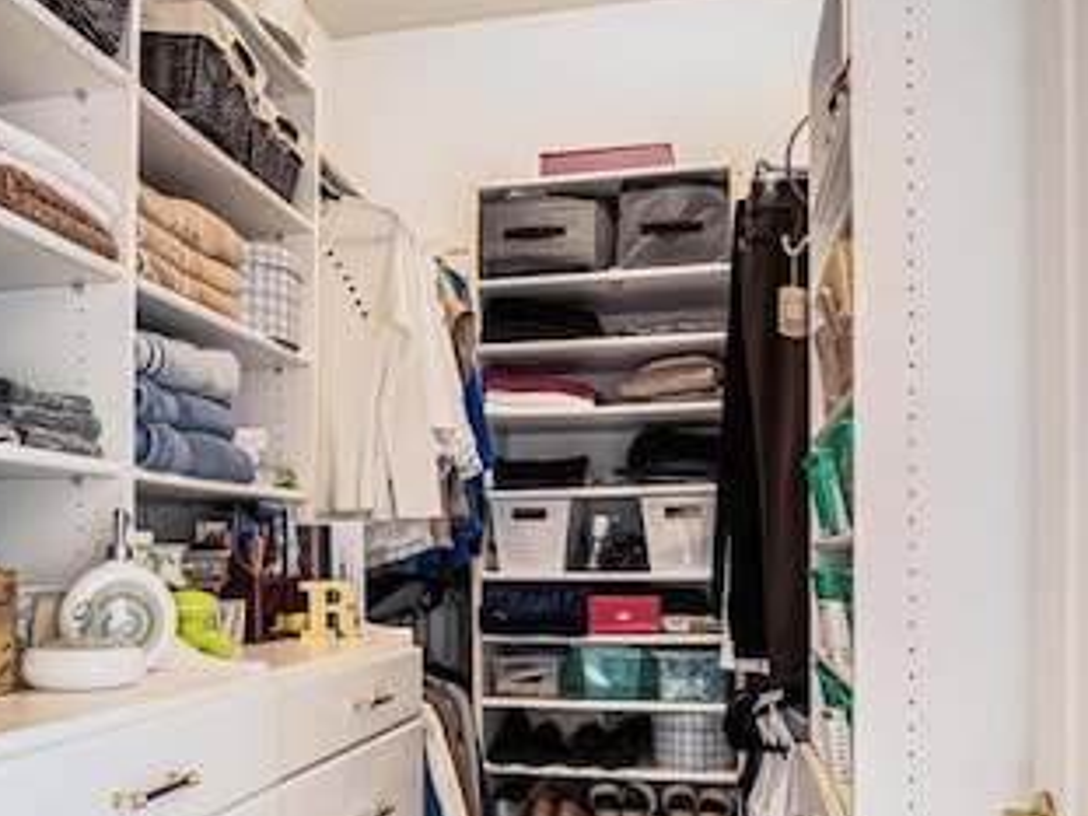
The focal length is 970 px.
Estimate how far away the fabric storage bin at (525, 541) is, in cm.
273.0
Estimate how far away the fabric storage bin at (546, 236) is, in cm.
260.2
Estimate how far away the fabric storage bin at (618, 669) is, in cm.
265.0
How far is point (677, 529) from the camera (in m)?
2.61
